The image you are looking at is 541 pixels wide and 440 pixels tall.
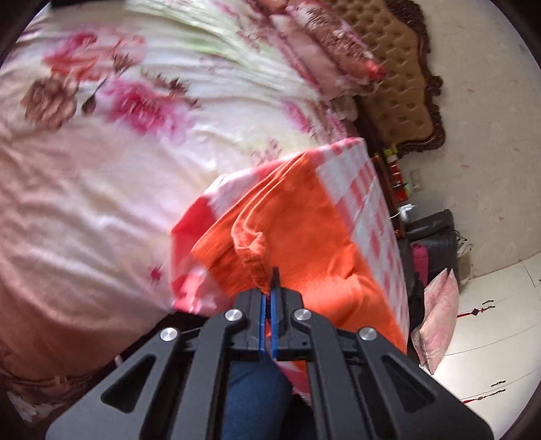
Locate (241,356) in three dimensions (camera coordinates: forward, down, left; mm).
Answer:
(65, 50, 11)

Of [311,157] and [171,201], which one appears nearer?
[171,201]

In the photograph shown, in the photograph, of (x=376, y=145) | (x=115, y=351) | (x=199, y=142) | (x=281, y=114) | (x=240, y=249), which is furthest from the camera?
(x=376, y=145)

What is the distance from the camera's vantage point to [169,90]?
0.255m

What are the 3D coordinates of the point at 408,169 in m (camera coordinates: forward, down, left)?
(1.416, -0.435, -1.163)

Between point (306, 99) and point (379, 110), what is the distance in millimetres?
1019

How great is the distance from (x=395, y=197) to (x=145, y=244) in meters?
1.513

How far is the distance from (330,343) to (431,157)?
73.39 inches

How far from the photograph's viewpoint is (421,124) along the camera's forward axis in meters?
1.147

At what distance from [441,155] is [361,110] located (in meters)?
0.774

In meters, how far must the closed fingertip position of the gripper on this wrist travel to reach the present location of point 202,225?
0.065

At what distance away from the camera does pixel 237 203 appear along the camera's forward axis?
148 millimetres

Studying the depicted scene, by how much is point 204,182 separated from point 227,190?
0.146m

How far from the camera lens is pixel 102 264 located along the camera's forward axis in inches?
5.90

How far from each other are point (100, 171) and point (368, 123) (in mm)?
1702

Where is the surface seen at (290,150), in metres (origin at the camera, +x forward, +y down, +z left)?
(0.483, -0.172, -0.050)

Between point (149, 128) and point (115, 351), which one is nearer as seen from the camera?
point (115, 351)

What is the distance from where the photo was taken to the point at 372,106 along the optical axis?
1309 millimetres

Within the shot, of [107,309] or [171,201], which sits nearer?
[107,309]

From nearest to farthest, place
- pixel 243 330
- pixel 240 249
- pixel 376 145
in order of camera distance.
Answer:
1. pixel 243 330
2. pixel 240 249
3. pixel 376 145

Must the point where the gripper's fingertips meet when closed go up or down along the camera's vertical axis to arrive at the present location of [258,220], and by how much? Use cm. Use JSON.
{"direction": "up", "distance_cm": 3.5}

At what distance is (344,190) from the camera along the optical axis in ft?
1.052

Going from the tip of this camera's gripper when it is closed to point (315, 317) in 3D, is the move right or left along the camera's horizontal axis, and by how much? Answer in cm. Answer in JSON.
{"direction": "right", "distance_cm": 1.9}

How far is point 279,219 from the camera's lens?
0.174 metres

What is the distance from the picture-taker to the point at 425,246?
1170mm

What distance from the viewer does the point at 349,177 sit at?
360mm

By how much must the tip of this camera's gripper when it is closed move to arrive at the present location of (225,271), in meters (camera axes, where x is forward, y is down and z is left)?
(0.002, -0.002, 0.029)
